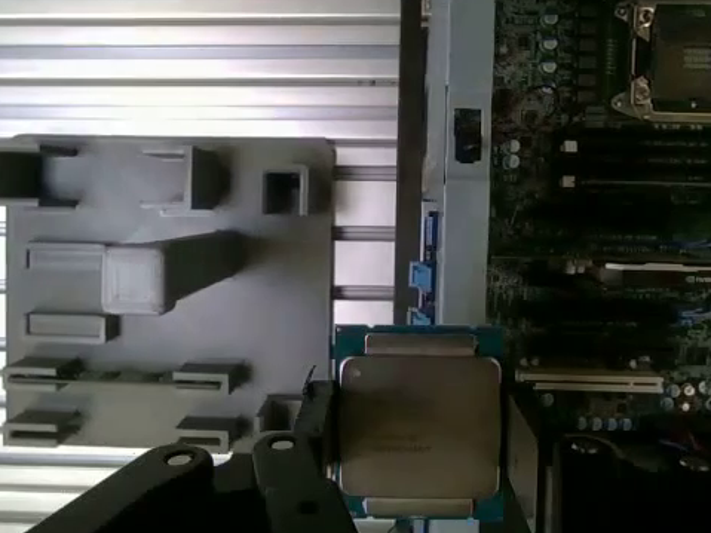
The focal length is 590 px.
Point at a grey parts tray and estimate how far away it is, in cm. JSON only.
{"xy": [169, 265], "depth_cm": 25.4}
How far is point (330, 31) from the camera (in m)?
0.38
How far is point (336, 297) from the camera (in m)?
0.39
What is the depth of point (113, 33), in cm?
38.8
